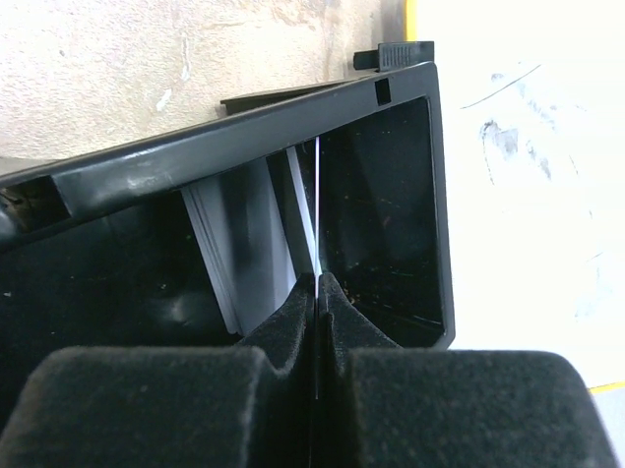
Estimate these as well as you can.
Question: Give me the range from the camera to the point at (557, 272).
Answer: 26.4 cm.

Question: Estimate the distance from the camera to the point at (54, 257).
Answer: 11.8 cm.

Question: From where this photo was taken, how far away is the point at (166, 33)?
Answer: 14.2 cm.

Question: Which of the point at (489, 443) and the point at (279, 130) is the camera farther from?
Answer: The point at (279, 130).

